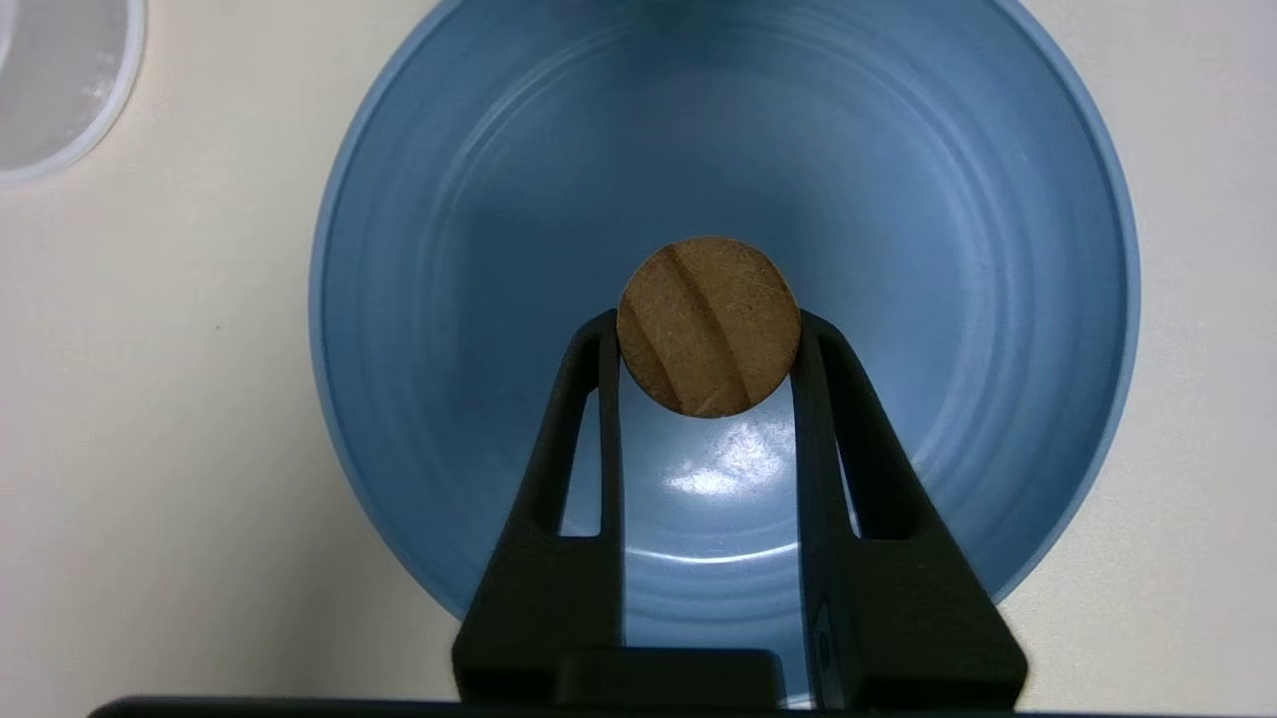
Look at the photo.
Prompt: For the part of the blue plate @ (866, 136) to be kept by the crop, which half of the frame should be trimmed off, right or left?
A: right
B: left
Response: B

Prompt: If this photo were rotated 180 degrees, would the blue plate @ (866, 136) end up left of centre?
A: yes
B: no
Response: A

